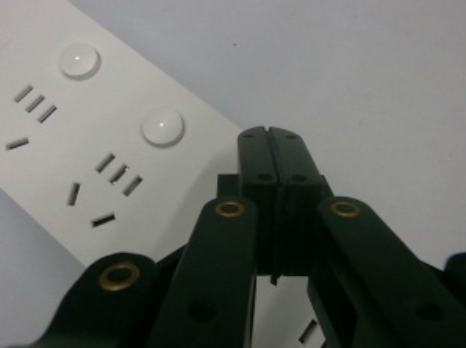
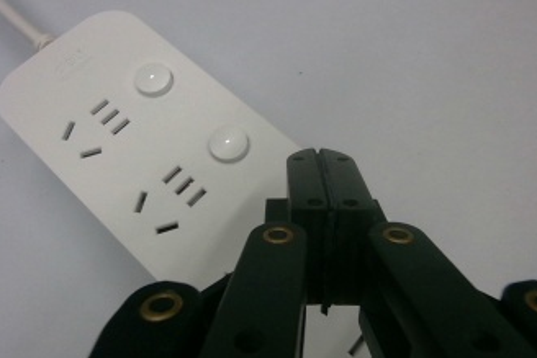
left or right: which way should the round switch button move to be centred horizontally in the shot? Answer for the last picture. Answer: right
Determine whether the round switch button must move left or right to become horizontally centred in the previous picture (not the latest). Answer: right
